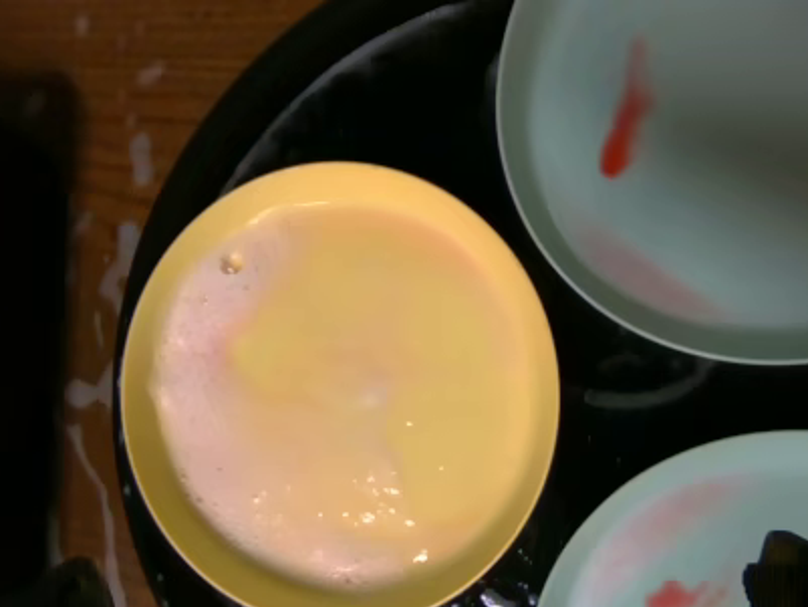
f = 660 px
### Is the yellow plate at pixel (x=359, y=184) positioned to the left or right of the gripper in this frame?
left

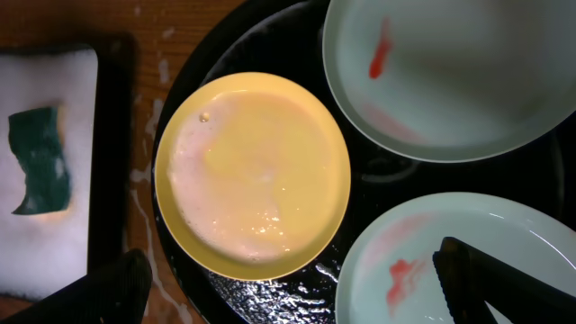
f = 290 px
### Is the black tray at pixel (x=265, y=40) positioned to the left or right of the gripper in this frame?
left

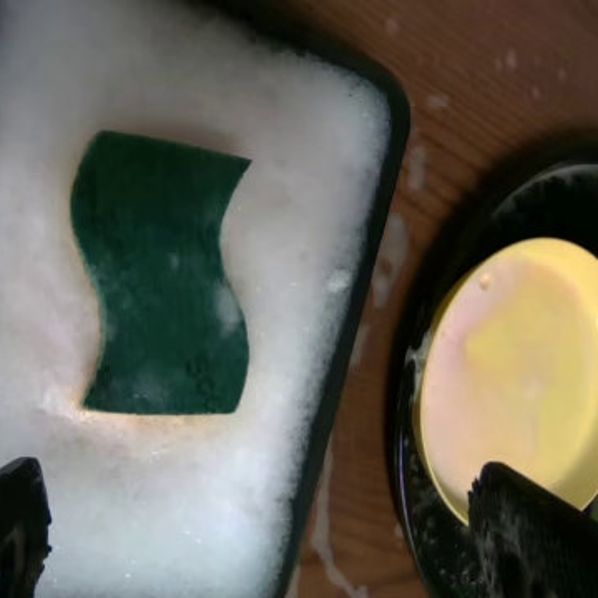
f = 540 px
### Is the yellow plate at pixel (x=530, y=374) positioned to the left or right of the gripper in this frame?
right

